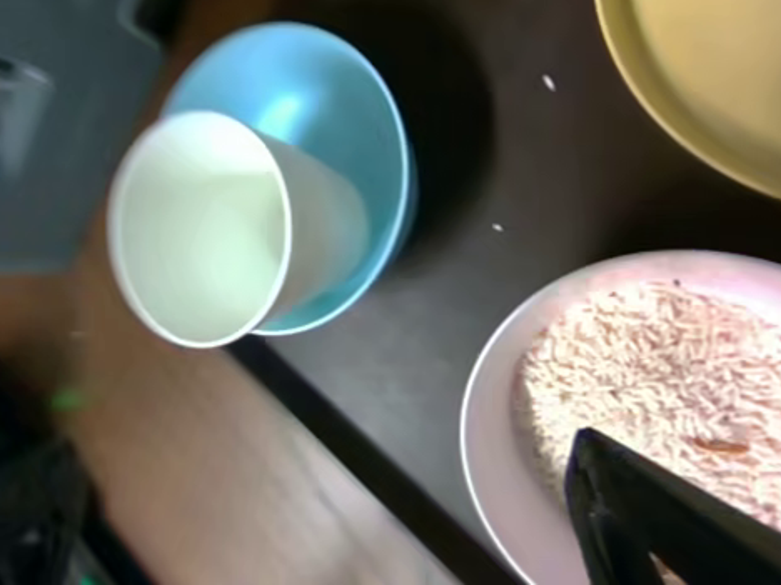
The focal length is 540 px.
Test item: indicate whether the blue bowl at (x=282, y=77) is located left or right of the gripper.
Left.
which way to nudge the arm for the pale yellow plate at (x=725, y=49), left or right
Right.
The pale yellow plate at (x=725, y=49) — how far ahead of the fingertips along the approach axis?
About 11.8 centimeters.
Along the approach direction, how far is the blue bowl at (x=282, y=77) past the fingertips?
About 17.3 centimeters.
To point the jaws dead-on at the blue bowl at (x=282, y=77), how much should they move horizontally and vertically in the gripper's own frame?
Left by 1.4 centimeters and up by 5.5 centimeters.
